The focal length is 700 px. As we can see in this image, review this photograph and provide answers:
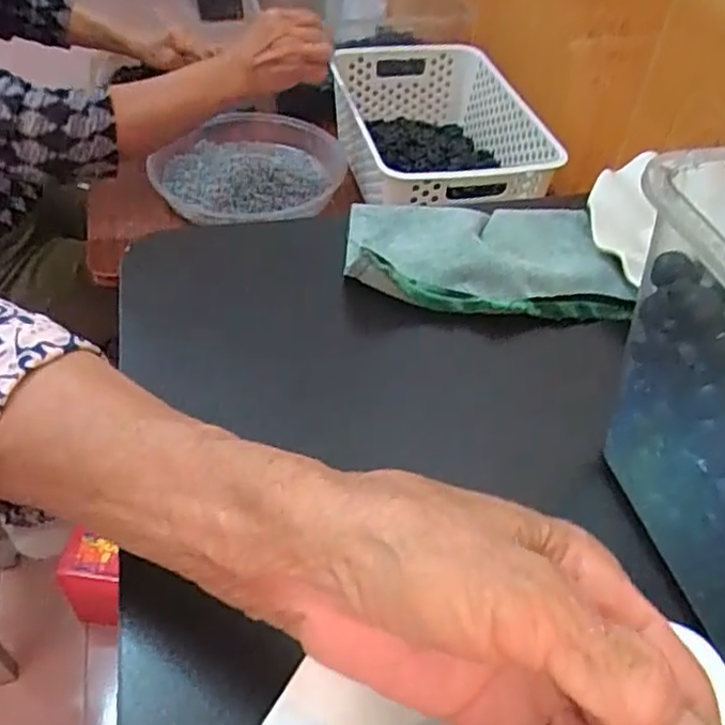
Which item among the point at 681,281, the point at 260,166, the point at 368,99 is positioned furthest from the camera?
the point at 368,99

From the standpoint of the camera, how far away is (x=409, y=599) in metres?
0.168

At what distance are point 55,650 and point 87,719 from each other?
0.112 m

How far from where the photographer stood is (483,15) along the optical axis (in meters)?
0.952

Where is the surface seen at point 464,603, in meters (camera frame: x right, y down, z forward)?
(0.024, 0.057, 0.165)

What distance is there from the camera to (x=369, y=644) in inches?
7.54

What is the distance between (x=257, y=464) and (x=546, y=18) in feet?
2.748

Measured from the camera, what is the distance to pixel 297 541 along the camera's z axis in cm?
18.6

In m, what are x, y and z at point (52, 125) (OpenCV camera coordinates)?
(-0.300, -0.229, 0.674)

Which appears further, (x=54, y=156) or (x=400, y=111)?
(x=400, y=111)

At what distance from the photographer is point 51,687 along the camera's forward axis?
1.019 m

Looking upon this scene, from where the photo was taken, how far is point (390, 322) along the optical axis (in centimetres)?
42.8

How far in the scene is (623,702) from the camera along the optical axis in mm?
157

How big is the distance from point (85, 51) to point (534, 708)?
4.090ft

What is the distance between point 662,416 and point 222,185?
0.689 m

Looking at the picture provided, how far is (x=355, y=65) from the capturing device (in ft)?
3.062

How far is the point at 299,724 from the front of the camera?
0.755 ft

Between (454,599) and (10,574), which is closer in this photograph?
(454,599)

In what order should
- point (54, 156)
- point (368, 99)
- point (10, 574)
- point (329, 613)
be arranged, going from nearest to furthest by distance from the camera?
point (329, 613), point (54, 156), point (368, 99), point (10, 574)

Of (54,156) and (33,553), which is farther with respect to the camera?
(33,553)

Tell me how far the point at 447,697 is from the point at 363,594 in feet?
0.172

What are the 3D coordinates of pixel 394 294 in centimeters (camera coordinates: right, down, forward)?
(1.9, -4.0, 40.9)

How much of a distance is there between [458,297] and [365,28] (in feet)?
2.736
